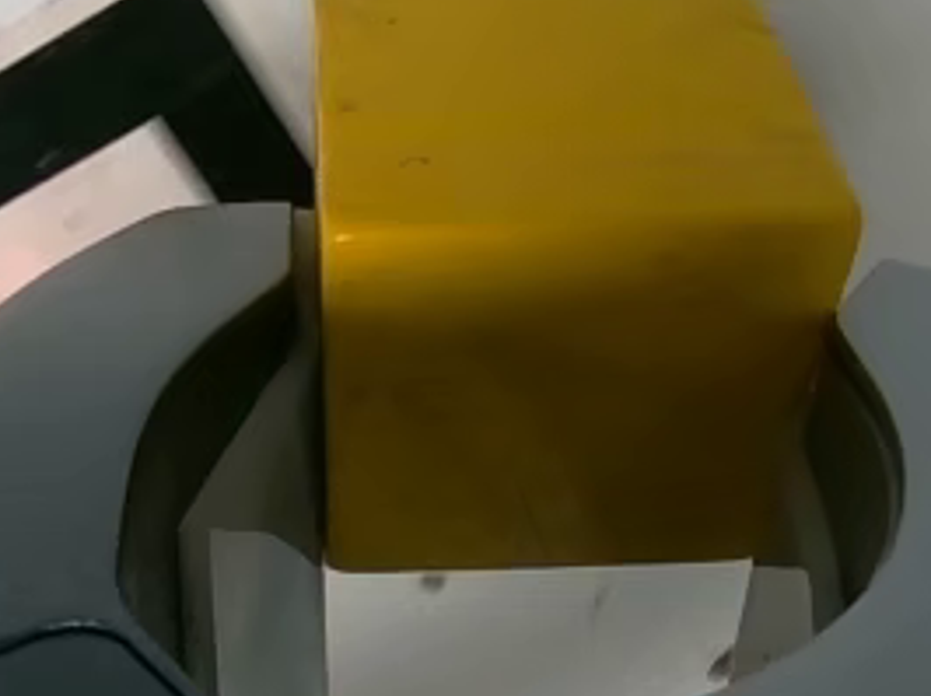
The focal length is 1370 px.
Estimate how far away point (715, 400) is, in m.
0.10
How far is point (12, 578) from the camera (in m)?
0.08
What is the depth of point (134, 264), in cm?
10.7
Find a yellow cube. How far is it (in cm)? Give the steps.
Location: (586, 201)
Endpoints: (323, 270), (848, 263)
Apparent span = sqrt((848 - 323)^2 + (270 - 263)^2) = 525 px
Real span: about 3.7 cm
Distance from the camera = focal length * real span / apparent span = 1370 * 3.7 / 525 = 9.7 cm
